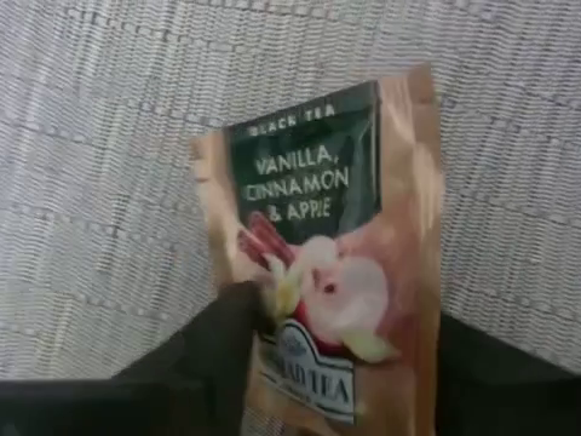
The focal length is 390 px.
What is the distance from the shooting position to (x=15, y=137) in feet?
0.32

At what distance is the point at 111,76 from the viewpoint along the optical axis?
0.10m

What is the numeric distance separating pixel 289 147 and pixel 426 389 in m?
0.06

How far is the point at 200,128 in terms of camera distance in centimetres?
9.9

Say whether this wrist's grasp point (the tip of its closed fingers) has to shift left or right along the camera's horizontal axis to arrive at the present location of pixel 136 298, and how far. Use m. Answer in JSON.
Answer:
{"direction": "left", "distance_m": 0.043}

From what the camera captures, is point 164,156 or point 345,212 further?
point 164,156

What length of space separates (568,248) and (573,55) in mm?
48

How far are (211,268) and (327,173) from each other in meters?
0.04

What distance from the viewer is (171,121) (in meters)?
0.10

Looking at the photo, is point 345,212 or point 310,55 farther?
point 310,55

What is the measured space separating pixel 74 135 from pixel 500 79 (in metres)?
0.11

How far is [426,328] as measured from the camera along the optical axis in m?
0.07

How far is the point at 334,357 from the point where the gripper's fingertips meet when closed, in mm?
32

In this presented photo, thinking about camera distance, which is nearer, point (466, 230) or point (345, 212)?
point (345, 212)

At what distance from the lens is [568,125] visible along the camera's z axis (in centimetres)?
10.1

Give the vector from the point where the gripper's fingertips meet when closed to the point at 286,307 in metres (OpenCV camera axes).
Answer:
(-0.005, -0.001, -0.024)

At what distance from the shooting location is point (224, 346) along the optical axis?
2.74 inches

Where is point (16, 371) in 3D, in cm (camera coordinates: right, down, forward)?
(-7.2, 4.0, 9.8)

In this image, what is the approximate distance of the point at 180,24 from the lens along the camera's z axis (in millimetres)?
98

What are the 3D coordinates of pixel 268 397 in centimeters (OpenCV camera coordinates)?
(-0.5, 4.3, 9.2)

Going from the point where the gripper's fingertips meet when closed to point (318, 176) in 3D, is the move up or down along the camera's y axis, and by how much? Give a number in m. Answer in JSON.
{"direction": "up", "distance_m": 0.029}

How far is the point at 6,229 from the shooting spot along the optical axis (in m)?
0.10

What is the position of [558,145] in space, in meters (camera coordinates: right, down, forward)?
(0.067, -0.018, 0.101)

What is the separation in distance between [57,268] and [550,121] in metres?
0.13
